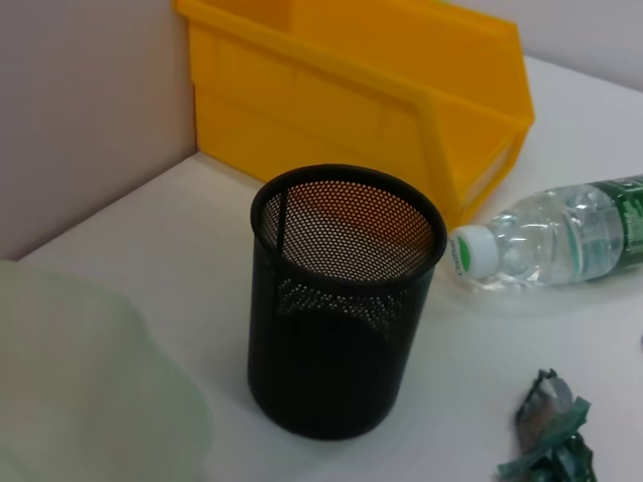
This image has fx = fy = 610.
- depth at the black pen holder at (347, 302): 24 cm
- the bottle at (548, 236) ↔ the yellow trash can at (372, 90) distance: 14 cm
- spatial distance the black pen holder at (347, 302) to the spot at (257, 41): 20 cm
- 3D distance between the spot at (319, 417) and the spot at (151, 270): 15 cm
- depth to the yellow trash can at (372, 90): 34 cm
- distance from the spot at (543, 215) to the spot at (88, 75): 28 cm
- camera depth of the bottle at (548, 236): 37 cm
